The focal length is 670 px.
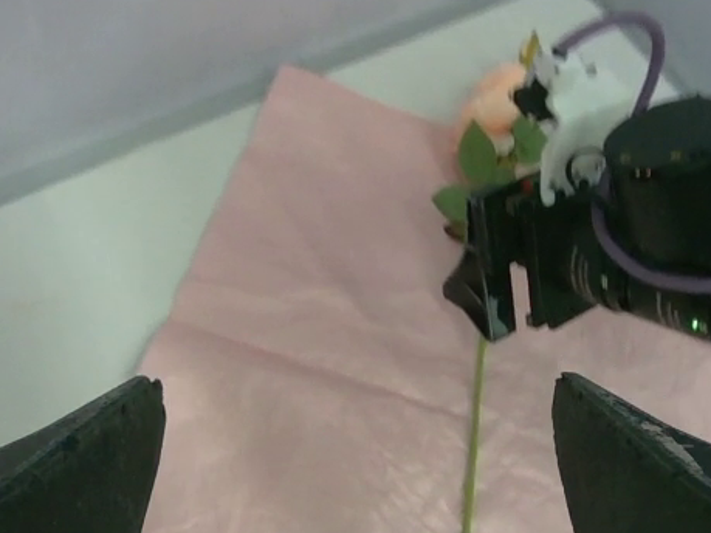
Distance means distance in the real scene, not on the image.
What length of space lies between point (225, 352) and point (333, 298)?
9.7cm

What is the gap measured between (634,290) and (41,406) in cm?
39.8

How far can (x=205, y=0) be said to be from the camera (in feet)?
1.752

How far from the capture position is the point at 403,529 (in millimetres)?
469

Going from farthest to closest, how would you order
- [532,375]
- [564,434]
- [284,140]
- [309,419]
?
[284,140] → [532,375] → [309,419] → [564,434]

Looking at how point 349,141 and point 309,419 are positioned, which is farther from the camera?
point 349,141

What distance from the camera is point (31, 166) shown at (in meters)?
0.553

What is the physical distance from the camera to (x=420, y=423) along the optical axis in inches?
19.90

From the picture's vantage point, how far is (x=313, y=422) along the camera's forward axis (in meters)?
0.492

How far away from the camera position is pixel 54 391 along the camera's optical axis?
1.566ft

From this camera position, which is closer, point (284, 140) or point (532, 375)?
point (532, 375)

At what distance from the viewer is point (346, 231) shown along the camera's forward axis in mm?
572

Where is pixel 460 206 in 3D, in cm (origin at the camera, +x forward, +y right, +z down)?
(58.6, 9.2, -5.1)

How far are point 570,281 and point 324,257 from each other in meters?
0.232

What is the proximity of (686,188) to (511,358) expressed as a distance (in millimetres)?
281

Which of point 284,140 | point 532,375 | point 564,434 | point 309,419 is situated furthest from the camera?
point 284,140

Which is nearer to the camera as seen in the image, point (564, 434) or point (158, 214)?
point (564, 434)

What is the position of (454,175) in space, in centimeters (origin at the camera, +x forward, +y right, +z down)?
(61.6, 9.1, -8.2)

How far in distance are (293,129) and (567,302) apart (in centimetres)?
31.2

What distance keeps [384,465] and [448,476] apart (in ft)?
0.161

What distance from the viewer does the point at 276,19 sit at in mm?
599

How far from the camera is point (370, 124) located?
62.7 centimetres

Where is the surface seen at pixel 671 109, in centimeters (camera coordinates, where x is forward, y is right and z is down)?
(30.5, 14.4, -7.1)
